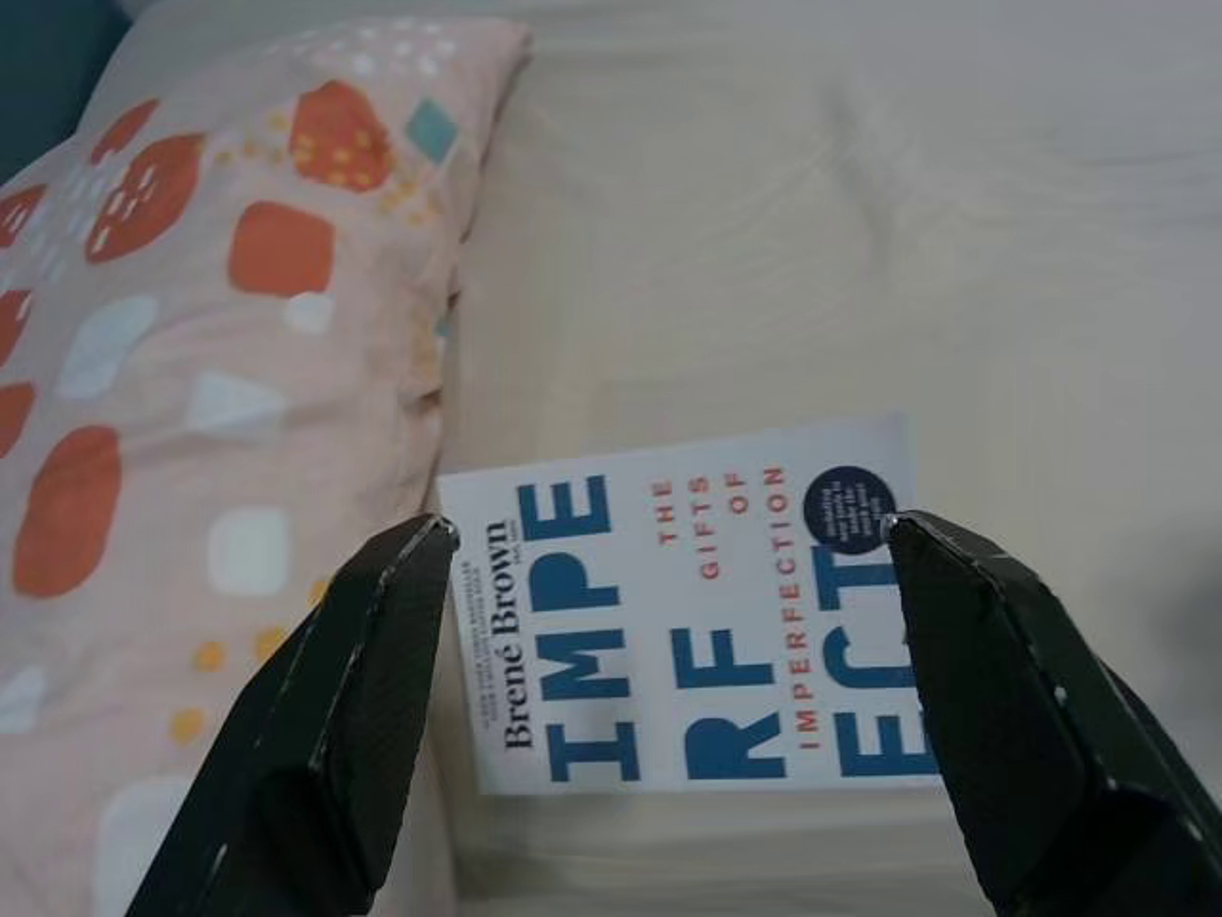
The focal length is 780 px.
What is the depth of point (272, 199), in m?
0.401
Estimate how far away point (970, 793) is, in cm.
8.5
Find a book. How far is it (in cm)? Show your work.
Location: (688, 612)
Edges: (673, 447), (700, 794)
Span in pixels = √((700 − 673)² + (794 − 447)²) = 348 px
Actual span ≈ 14.5 cm
Depth = focal length × actual span / span in pixels = 780 × 14.5 / 348 = 32.5 cm
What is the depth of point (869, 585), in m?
0.303
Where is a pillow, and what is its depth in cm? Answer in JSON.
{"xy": [212, 383], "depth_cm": 34.8}
